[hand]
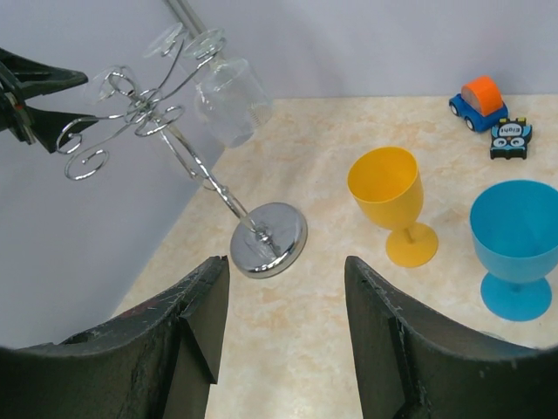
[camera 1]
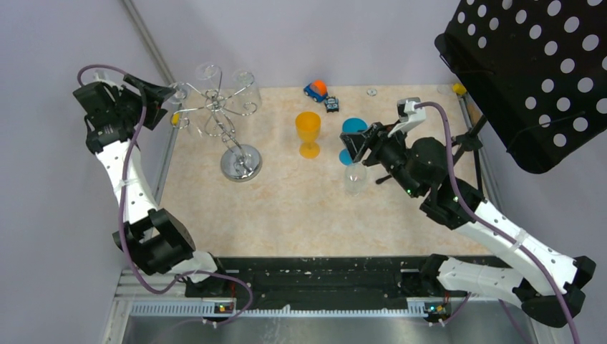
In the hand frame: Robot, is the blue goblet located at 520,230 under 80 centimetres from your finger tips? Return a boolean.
true
